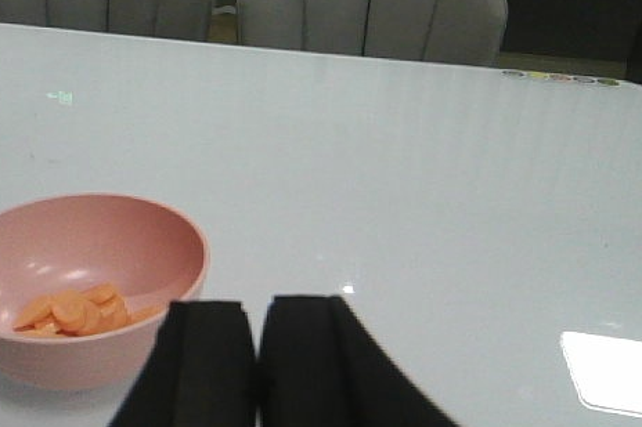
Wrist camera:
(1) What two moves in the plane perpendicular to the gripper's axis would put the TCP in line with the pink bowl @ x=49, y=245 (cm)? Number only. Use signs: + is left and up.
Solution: [+12.0, -11.8]
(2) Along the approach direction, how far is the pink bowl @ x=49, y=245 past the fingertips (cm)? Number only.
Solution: 26.7
